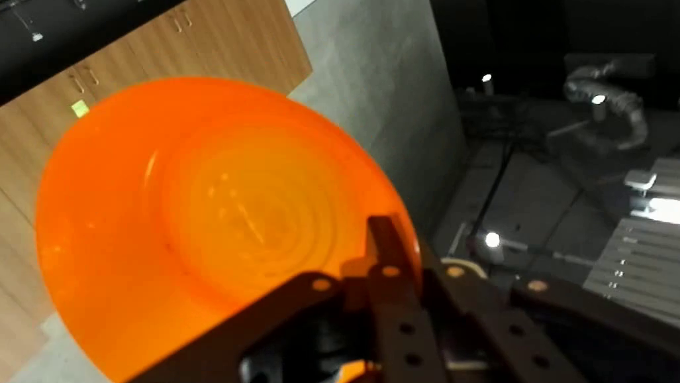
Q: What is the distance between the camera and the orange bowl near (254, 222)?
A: 0.19 metres
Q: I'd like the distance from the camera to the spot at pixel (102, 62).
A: 2.02 metres
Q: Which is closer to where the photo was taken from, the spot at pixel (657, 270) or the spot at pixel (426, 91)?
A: The spot at pixel (657, 270)
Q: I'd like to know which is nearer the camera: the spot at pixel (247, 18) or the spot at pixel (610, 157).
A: The spot at pixel (247, 18)
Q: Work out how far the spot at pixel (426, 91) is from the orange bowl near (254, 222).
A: 4.67 metres
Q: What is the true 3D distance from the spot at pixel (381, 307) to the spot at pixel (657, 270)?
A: 3.87 metres
